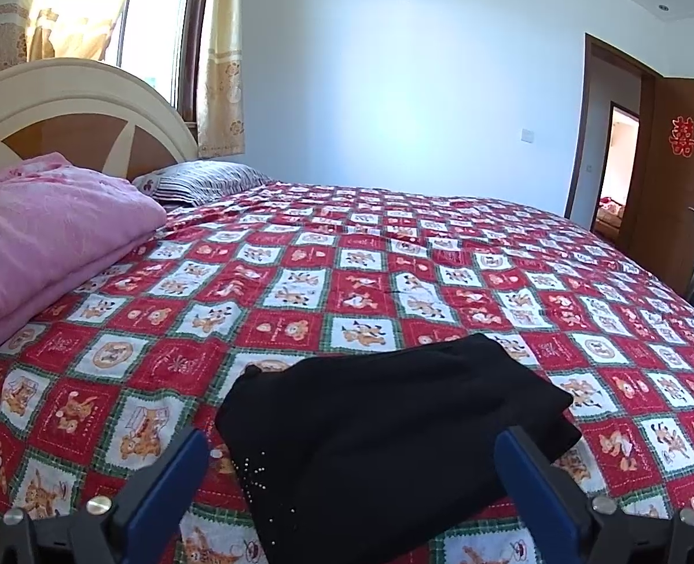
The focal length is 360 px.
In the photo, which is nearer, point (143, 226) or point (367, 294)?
point (367, 294)

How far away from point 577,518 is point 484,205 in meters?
1.558

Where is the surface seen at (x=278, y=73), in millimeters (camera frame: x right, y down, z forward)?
(-459, -1442, 2104)

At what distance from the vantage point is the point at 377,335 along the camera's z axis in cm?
41.5

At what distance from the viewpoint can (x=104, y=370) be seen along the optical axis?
0.308 meters

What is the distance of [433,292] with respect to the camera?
575 mm

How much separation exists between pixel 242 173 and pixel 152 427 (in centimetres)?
128.6

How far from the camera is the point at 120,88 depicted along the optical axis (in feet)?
3.045

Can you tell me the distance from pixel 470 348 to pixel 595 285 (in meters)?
0.561

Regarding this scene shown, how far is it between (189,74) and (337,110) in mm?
1013

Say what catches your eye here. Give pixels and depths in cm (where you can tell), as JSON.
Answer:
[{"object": "black pants", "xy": [389, 445], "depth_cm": 24.2}, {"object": "open wooden door", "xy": [679, 178]}, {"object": "folded pink blanket", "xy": [25, 248]}, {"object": "striped pillow", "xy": [204, 187], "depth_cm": 112.8}]

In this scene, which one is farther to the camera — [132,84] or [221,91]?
[221,91]

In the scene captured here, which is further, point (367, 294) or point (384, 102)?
point (384, 102)

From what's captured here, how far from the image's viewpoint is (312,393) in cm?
25.8

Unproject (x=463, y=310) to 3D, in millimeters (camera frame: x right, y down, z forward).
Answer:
(178, 41, 523)

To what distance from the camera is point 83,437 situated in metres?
0.232

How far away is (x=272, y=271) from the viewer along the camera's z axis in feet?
1.967

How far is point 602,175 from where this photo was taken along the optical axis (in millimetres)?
3411
